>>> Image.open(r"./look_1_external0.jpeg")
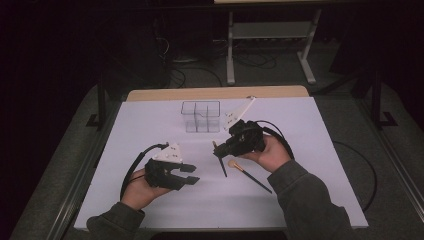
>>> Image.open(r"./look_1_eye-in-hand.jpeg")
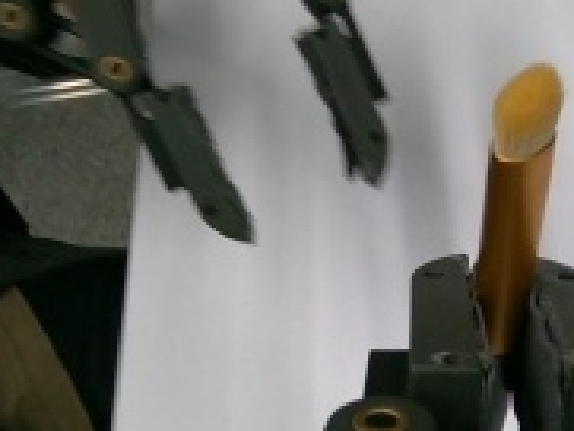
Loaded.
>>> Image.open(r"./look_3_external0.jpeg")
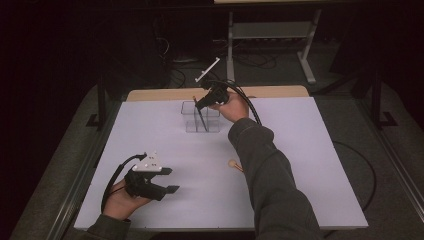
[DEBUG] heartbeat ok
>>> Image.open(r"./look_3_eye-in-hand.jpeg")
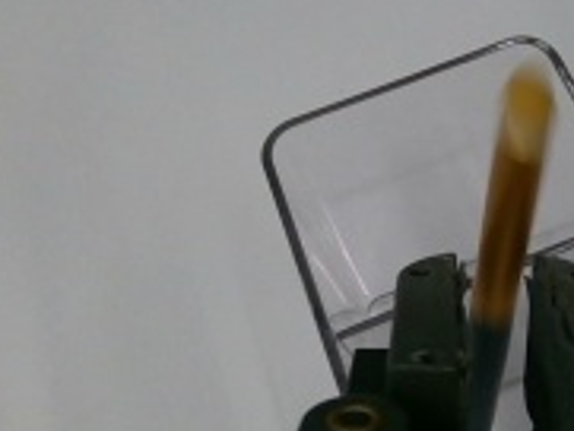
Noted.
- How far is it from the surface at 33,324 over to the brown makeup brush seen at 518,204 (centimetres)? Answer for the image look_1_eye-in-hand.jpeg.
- ~38.7 cm
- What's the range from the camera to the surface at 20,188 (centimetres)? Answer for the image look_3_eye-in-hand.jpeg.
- ~28.6 cm
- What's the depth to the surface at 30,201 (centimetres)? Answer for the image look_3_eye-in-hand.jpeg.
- ~28.2 cm
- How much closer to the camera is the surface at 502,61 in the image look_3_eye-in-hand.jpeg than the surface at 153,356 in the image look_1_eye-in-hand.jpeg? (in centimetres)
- 14.9 cm
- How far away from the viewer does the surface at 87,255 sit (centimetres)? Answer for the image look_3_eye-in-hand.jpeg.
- ~26.4 cm
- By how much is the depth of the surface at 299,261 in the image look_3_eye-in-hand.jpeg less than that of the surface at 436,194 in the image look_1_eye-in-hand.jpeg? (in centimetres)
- 16.0 cm
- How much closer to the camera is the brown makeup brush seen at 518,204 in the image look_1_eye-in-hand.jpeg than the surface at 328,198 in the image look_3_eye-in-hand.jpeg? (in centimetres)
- 6.6 cm
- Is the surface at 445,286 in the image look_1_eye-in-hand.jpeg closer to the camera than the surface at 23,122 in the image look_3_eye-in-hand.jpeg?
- yes
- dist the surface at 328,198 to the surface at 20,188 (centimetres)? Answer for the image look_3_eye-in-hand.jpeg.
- ~17.5 cm
